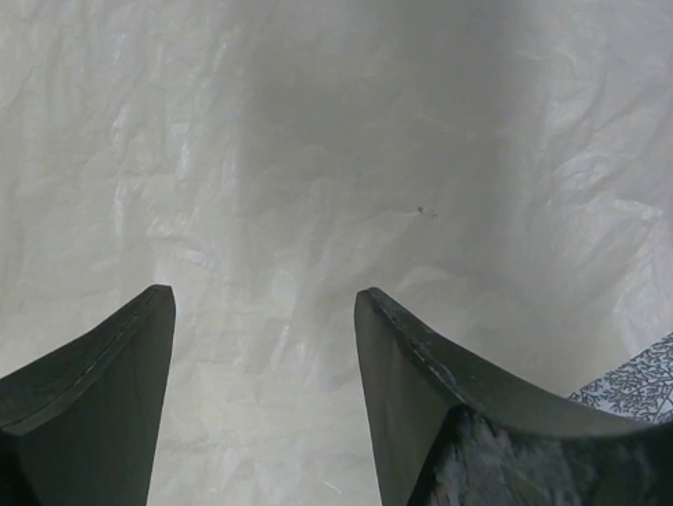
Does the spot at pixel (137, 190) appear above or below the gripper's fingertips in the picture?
above
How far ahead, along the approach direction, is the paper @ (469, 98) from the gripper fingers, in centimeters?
10.5
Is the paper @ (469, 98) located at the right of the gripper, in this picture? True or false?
true
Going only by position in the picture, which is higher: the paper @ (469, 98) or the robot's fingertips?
the paper @ (469, 98)
